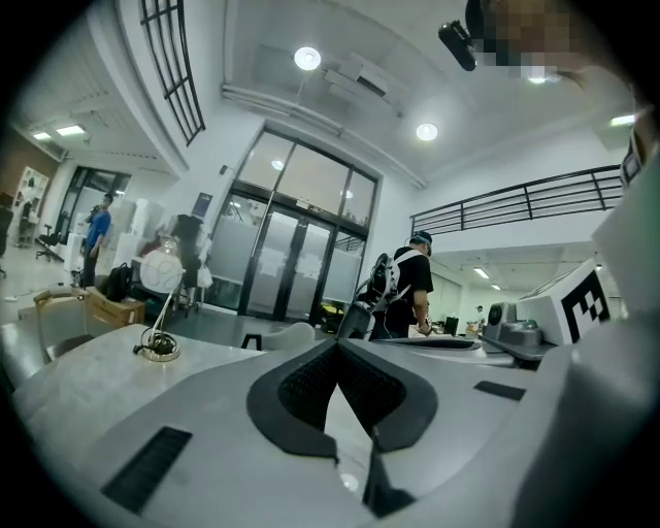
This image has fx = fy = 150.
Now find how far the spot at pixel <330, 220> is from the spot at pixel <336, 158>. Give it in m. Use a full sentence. Measured in 3D, the distance from the spot at pixel <336, 158> to the spot at pixel <330, 220> is 1.83 m.
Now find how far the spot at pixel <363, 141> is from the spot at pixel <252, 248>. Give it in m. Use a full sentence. Measured in 3D, the distance from the spot at pixel <252, 248> to the spot at pixel <363, 141> is 3.62 m.
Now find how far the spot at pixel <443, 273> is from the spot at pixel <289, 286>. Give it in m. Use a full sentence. Measured in 3D, the distance from the spot at pixel <289, 286> to the spot at pixel <443, 273> is 5.18 m.
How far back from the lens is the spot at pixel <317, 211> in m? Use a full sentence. By my estimate, the spot at pixel <317, 211> is 3.43 m from the camera.
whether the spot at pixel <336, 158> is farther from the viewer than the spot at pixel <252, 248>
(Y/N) Y
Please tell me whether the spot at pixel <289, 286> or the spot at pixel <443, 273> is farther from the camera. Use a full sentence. Of the spot at pixel <289, 286> and the spot at pixel <443, 273>, the one with the larger depth is the spot at pixel <443, 273>.
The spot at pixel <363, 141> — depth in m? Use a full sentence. From the lens, the spot at pixel <363, 141> is about 3.26 m away.
